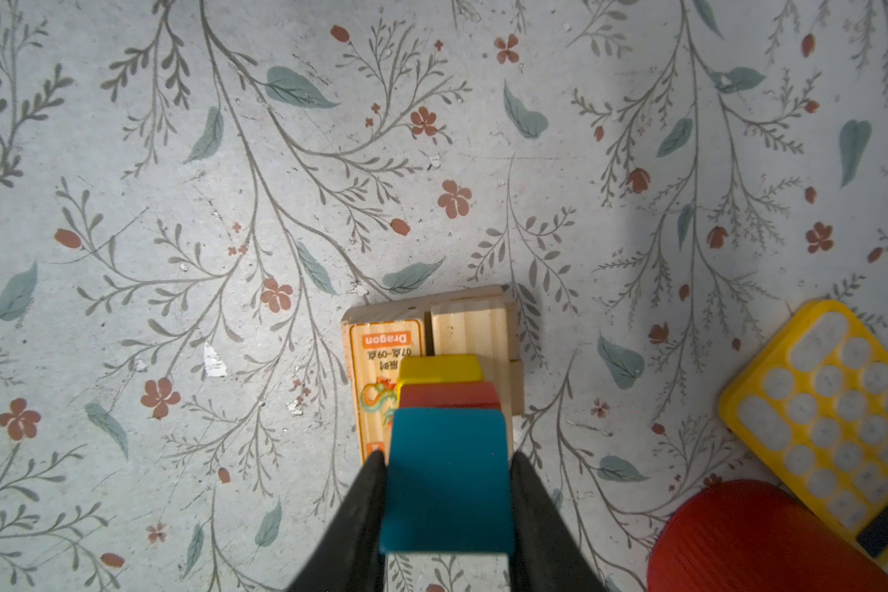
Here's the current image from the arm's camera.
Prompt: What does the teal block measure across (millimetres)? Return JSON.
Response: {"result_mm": 30}

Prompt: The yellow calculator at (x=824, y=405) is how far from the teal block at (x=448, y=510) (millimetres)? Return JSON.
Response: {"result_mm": 233}

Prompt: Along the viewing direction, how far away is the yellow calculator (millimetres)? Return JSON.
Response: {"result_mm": 191}

